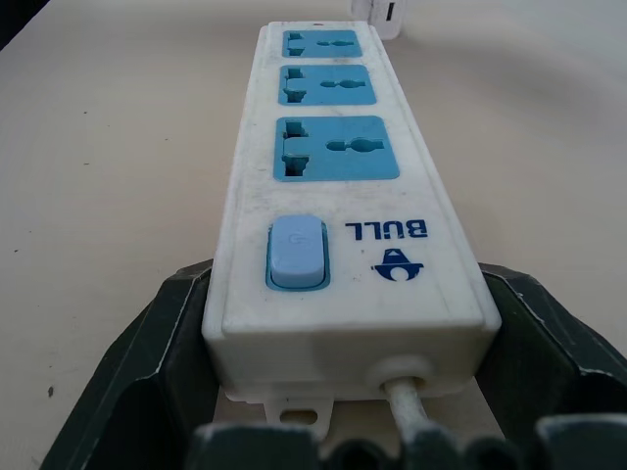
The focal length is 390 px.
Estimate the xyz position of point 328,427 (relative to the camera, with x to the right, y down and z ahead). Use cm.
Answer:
(0.5, 4.6, 9.1)

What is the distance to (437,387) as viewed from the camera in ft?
0.256

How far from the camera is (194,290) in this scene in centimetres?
7.1

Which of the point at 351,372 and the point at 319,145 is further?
the point at 319,145

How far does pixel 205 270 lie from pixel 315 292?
0.95 inches

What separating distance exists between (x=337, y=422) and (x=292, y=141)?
0.075 m

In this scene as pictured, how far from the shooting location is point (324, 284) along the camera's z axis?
0.073 m

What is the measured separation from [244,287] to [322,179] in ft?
0.116

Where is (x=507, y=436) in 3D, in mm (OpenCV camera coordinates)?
(37, 37, 70)

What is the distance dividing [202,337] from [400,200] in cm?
5.1

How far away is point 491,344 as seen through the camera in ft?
0.232

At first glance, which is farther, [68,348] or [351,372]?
[68,348]

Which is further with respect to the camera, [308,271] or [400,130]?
[400,130]

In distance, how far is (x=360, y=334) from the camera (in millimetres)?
68

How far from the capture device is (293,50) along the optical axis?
15.5cm

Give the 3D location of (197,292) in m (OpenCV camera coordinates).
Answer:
(-0.021, 0.011, 0.072)

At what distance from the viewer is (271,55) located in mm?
150

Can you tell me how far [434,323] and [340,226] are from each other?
1.09 inches

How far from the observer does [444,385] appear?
0.078 meters

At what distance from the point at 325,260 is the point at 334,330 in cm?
1.5

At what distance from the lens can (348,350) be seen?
7.0 centimetres
